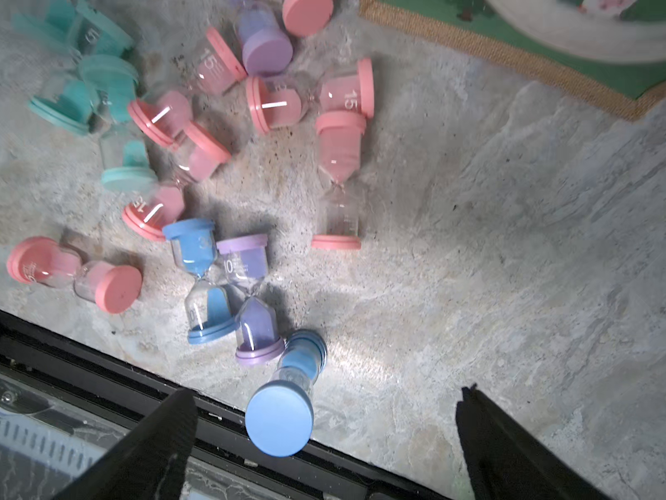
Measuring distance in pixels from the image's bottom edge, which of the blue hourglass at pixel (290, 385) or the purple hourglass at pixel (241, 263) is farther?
The purple hourglass
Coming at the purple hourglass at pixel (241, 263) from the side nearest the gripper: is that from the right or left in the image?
Right
